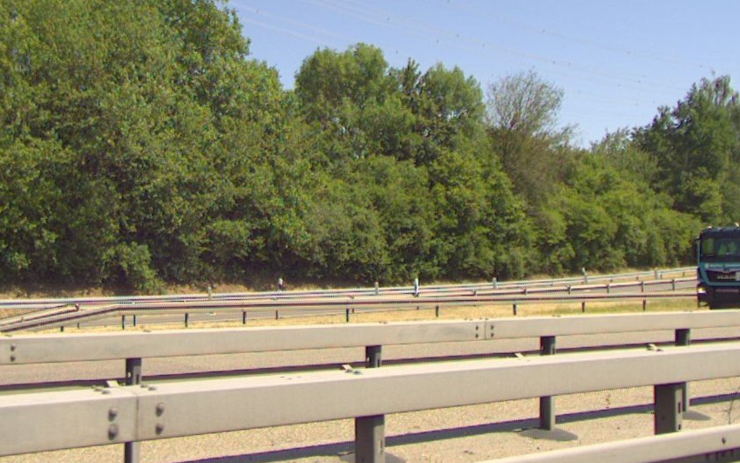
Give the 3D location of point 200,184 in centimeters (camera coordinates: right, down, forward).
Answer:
(-806, -218, 4034)

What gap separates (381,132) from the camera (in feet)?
182

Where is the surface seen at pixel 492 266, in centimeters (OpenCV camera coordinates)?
(798, 228, 6087)

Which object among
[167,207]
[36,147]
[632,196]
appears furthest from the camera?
[632,196]

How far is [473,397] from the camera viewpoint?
3.66m

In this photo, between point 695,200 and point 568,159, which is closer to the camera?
point 568,159

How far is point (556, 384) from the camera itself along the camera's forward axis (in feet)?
13.7

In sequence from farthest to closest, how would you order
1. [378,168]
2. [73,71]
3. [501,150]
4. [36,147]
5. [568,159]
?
[568,159], [501,150], [378,168], [73,71], [36,147]

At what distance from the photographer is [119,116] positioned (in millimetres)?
33711

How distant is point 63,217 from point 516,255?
107ft

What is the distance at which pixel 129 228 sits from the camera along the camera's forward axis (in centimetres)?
3867

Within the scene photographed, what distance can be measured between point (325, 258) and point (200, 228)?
27.7 ft

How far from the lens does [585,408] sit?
8.99 metres

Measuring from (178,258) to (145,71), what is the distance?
28.6 feet

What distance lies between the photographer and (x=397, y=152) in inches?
2289

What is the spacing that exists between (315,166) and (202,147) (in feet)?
26.5

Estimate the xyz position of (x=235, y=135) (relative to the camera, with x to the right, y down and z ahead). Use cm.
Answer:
(-664, -458, 4220)

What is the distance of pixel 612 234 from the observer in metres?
71.6

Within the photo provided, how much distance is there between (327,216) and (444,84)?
55.4 feet

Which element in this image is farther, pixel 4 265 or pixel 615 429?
pixel 4 265

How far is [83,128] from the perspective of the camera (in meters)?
36.3

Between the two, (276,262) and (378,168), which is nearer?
(276,262)

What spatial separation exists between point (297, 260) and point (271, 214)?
173 inches
